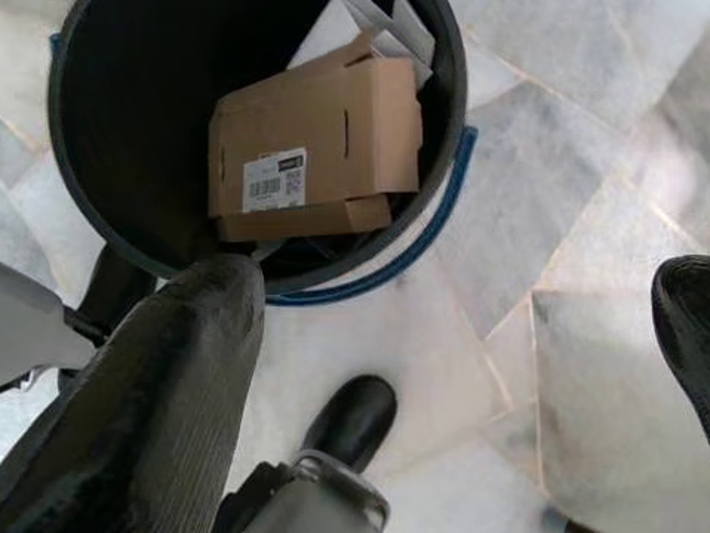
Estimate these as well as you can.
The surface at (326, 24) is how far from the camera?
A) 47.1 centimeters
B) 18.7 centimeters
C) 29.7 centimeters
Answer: A) 47.1 centimeters
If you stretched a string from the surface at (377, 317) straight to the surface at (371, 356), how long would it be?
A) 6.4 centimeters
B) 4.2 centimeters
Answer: B) 4.2 centimeters
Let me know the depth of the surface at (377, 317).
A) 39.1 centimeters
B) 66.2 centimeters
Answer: B) 66.2 centimeters
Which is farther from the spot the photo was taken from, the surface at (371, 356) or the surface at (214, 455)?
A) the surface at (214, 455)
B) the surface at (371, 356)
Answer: B) the surface at (371, 356)
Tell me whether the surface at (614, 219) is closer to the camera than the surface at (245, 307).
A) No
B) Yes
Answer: A) No
